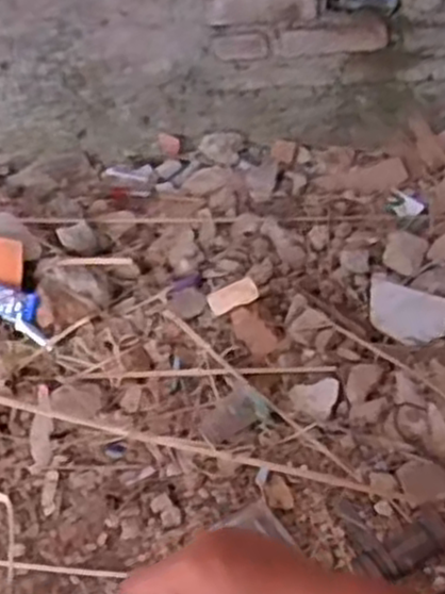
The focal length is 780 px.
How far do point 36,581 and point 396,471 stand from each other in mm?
486

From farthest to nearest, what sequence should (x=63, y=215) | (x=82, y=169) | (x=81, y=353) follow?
(x=82, y=169)
(x=63, y=215)
(x=81, y=353)

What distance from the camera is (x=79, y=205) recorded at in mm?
1506

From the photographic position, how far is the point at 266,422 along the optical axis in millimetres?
1131

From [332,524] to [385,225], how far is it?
69.4 centimetres

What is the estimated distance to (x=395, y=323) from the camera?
126.6 centimetres

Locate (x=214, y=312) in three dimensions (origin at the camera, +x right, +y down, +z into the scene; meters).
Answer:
(-0.010, 0.027, 1.249)

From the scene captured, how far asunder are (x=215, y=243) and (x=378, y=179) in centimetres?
39.1

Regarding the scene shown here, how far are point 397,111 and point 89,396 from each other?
943 mm

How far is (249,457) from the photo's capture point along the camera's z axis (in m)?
1.05

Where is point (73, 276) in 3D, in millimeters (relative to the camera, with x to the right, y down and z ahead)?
(-222, -27, 1254)

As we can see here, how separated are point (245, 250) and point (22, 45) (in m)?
0.54

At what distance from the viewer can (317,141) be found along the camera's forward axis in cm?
167.5

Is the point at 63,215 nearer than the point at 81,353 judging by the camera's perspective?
No

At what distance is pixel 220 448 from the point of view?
1077mm

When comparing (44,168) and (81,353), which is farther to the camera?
(44,168)

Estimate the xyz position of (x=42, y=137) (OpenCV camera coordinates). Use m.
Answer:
(-0.339, -0.299, 1.625)

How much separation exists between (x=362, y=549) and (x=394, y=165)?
0.91 m

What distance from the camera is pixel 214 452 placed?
107.1cm

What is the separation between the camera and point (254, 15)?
153.5cm

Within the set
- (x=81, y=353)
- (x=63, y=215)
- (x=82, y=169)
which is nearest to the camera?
(x=81, y=353)

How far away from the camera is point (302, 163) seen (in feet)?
5.33
